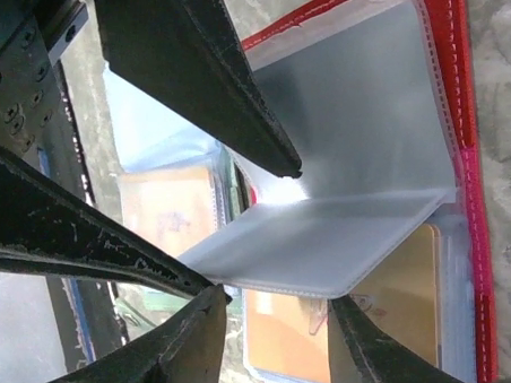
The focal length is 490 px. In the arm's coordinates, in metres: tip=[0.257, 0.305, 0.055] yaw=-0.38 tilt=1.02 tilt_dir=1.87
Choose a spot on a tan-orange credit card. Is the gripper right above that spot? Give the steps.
Tan-orange credit card: pixel (398, 295)
Going straight down, the gripper lands at: (361, 277)
Error right in the picture ~ 0.028 m
Error up in the picture ~ 0.002 m
Picture right, in the arm's axes = (cos(yaw), sin(yaw)) = (cos(-0.38), sin(-0.38)) = (0.929, -0.371)
Picture up, in the arm's axes = (-sin(yaw), cos(yaw)) = (0.371, 0.929)
Move = error right * picture right + error up * picture up = 0.028 * (0.929, -0.371) + 0.002 * (0.371, 0.929) = (0.027, -0.009) m
New position = tip + move = (0.257, 0.305) + (0.027, -0.009) = (0.284, 0.296) m
Distance to move = sqrt(0.027**2 + (-0.009)**2) = 0.028 m
Lined up (within 0.02 m)? 0.028 >= 0.02, so no
